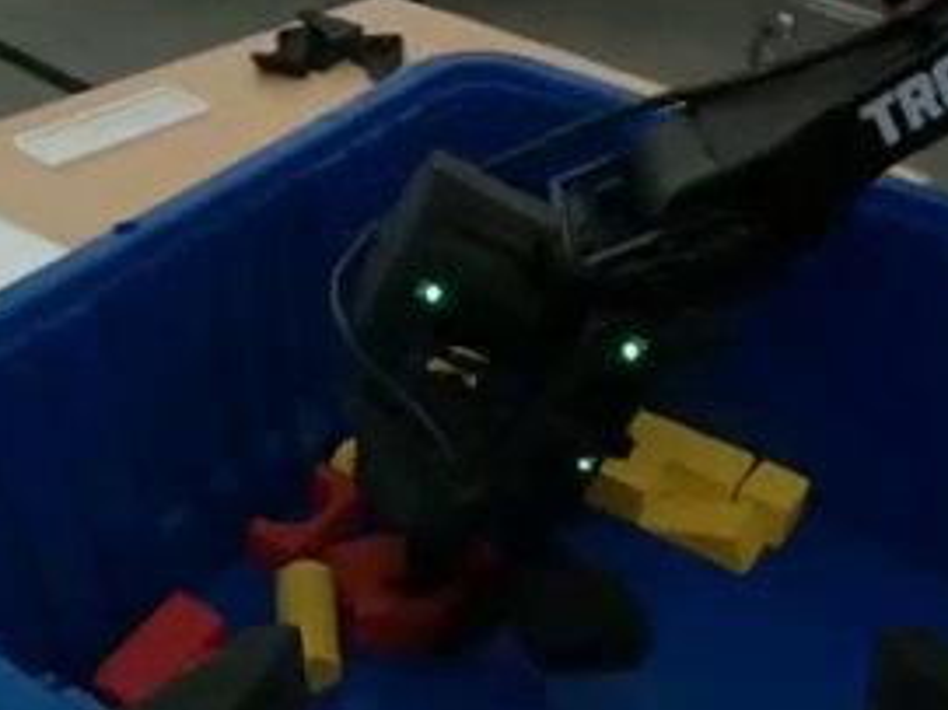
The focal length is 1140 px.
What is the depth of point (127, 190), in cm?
99.3
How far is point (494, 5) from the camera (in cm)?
322.2
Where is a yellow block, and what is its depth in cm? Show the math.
Location: (306, 578)
Edges: (303, 560), (313, 690)
Size in pixels = √((313 − 303)² + (690 − 560)²) = 130 px
Actual size ≈ 6.4 cm
Distance = focal length × actual size ÷ size in pixels = 1140 × 6.4 ÷ 130 = 56.1 cm
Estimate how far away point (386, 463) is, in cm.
46.4
